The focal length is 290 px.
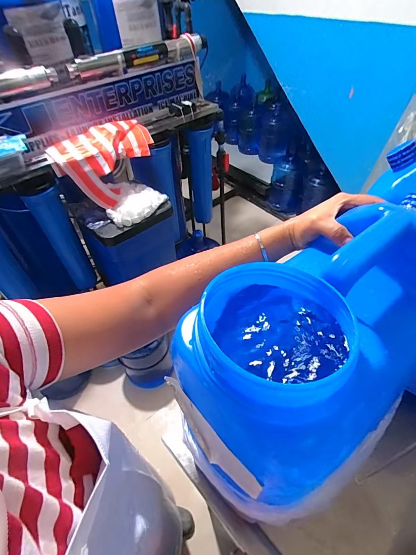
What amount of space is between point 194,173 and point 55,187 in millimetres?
917

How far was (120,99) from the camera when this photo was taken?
1201 millimetres

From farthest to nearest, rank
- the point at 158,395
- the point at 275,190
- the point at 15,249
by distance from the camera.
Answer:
1. the point at 275,190
2. the point at 158,395
3. the point at 15,249

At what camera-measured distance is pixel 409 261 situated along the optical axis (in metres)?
0.304

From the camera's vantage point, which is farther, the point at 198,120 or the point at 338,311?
the point at 198,120

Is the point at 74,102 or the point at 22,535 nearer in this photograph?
the point at 22,535

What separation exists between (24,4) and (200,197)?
120.8 cm

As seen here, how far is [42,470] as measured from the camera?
0.223m

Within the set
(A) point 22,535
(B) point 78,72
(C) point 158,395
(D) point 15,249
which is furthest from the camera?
(C) point 158,395

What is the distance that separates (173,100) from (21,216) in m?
0.830

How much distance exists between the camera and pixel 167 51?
1.244 metres

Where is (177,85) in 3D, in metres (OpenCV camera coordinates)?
(-0.135, -0.861, 1.313)

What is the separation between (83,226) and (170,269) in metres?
0.907

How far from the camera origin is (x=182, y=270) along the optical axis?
39.1 centimetres

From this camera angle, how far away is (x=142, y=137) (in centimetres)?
112.7

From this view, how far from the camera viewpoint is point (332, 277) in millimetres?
251

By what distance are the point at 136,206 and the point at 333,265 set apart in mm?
978

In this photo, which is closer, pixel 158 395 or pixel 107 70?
pixel 107 70

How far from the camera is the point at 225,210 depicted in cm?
291.9

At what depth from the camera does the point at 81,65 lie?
3.362 feet

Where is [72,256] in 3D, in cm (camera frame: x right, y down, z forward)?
(-61.3, -9.7, 133.0)

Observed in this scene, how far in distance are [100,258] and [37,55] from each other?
2.605ft

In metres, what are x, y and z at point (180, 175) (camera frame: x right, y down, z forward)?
(-0.174, -0.656, 1.889)
